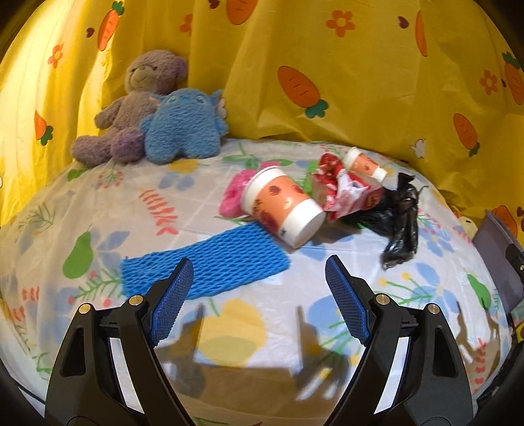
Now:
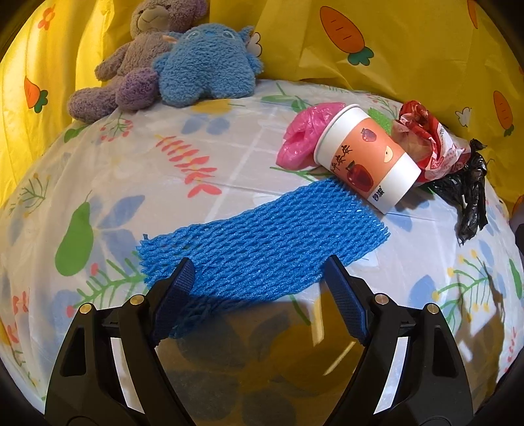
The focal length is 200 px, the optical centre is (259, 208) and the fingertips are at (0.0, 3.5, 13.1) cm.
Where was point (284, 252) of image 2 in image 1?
[205, 273]
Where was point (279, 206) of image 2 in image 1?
[208, 242]
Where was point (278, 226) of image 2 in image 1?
[204, 255]
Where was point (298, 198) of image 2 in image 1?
[223, 237]
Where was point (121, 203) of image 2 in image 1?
[113, 234]
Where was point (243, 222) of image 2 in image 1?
[184, 251]
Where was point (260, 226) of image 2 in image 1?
[194, 254]
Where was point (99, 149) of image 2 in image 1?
[97, 193]
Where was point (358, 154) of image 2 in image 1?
[266, 205]
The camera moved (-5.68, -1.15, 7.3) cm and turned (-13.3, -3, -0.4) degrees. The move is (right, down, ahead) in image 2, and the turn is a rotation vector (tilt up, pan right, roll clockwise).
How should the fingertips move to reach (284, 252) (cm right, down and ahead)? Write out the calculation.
Match in image 1: (205, 273)
Lens distortion: too large to triangulate
Estimated depth ≈ 12.6 cm
Right of the camera = (x − centre x) × depth / focal length = (284 − 259) × 12.6 / 200 = 1.6 cm
Down from the camera = (y − centre y) × depth / focal length = (252 − 208) × 12.6 / 200 = 2.8 cm
Offset = (right, down, depth) − fingertips = (1.6, 2.8, 12.6) − (0.0, 3.5, 13.1) = (1.6, -0.7, -0.5) cm
Is that point where the fingertips would close? yes
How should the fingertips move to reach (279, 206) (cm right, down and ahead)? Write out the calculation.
Match in image 1: (208, 242)
Lens distortion: small
With the camera's turn undone = (208, 242) rotated by (13.3, 3, 0.4) degrees = (220, 195)
Parallax in x = 220 − 279 = -59 px
Pixels from centre = 220 − 259 = -39 px
Depth = (focal length × move right − pixels from centre × move ahead) / parallax = (200 × (-5.68) − (-39) × 7.3) / (-59) = (-1136 − (-284.7)) / (-59) = -851.3 / (-59) = 14.4 cm
Right of the camera = (x − centre x) × depth / focal length = (279 − 259) × 14.4 / 200 = 1.4 cm
Down from the camera = (y − centre y) × depth / focal length = (206 − 208) × 14.4 / 200 = -0.1 cm
Offset = (right, down, depth) − fingertips = (1.4, -0.1, 14.4) − (0.0, 3.5, 13.1) = (1.4, -3.6, 1.3) cm
Is that point where the fingertips would close? no
